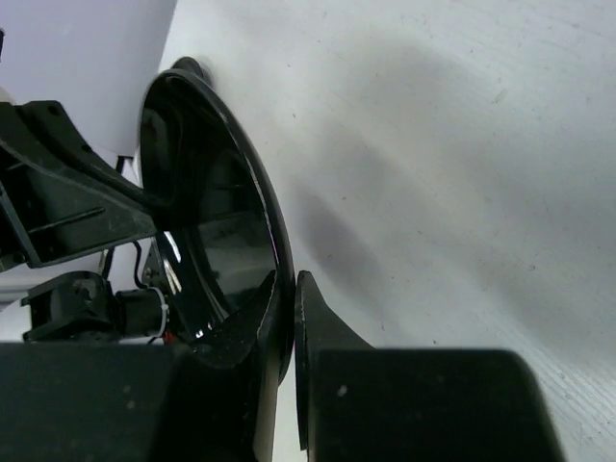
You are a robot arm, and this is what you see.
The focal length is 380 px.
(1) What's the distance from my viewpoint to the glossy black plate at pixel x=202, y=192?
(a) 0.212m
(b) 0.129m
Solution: (a)
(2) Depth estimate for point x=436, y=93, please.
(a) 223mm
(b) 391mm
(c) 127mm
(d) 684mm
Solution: (a)
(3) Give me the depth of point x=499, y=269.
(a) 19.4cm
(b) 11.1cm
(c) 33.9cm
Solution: (a)
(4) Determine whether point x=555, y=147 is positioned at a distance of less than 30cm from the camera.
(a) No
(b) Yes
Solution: (b)
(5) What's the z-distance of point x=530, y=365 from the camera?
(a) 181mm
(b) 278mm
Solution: (a)
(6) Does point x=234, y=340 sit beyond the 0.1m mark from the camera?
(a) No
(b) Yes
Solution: (a)
